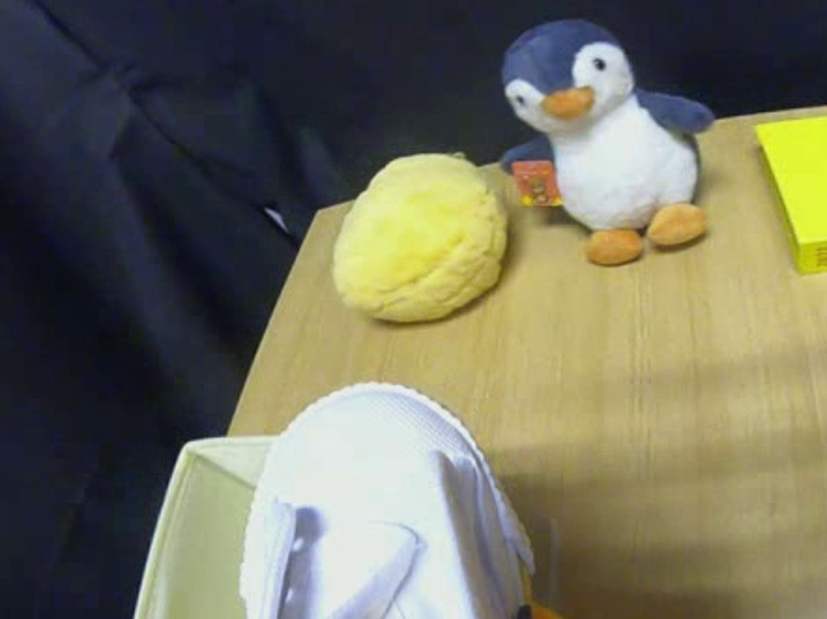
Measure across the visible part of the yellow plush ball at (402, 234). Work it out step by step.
Real size ~ 14.3 cm
Opposite edges: (344, 221), (505, 257)
Size in pixels = sqrt((505 - 344)**2 + (257 - 221)**2) = 165 px
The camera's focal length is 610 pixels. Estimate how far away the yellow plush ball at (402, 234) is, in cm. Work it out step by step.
Distance from the camera = focal length * real size / size in pixels = 610 * 14.3 / 165 = 52.9 cm
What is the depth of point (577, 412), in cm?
45.3
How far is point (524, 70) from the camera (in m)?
0.409
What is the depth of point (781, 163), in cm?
46.2
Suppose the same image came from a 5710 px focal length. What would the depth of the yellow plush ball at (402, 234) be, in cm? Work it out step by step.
Distance from the camera = focal length * real size / size in pixels = 5710 * 14.3 / 165 = 494.9 cm
